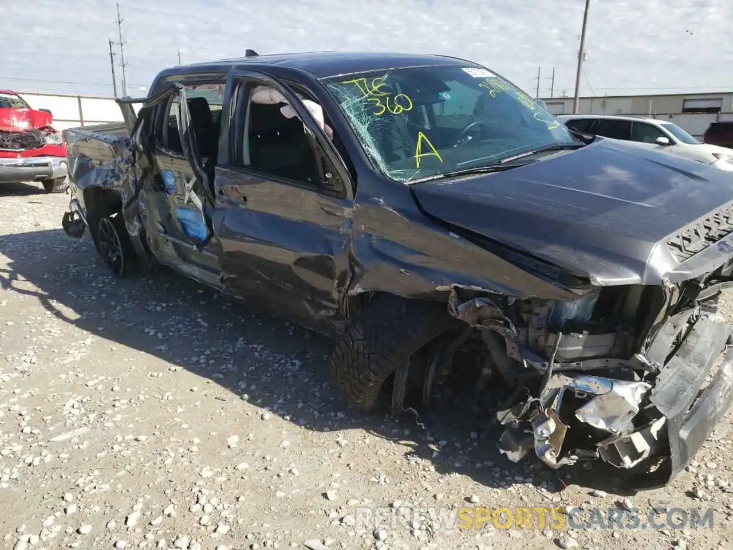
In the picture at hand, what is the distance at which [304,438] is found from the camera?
10.5ft

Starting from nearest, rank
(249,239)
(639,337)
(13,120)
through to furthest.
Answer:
(639,337), (249,239), (13,120)

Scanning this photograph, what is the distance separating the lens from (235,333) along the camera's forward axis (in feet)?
14.8

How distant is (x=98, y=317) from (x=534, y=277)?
13.1 feet

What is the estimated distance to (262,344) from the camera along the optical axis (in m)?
4.30

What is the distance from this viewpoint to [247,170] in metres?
3.65

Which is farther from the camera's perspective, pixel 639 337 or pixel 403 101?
pixel 403 101

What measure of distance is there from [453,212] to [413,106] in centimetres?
101

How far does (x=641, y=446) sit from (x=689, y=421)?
25 centimetres

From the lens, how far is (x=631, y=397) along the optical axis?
7.88 feet

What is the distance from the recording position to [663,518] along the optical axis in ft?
8.35

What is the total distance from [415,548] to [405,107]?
227 centimetres

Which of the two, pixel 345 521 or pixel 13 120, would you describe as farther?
pixel 13 120

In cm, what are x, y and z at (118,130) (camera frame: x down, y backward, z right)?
(-151, -611, -259)

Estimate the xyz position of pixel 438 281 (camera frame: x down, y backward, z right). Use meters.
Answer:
(0.03, -2.63, 0.32)

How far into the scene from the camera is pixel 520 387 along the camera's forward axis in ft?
8.65

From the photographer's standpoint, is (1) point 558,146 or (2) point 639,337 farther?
(1) point 558,146

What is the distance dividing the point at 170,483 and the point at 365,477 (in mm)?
944

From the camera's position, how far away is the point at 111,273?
19.8 ft

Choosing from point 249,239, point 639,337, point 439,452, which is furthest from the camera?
point 249,239

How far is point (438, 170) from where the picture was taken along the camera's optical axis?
3.00 meters

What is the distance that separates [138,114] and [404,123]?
107 inches

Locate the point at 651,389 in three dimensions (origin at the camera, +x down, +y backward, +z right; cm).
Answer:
(49, -250, 122)
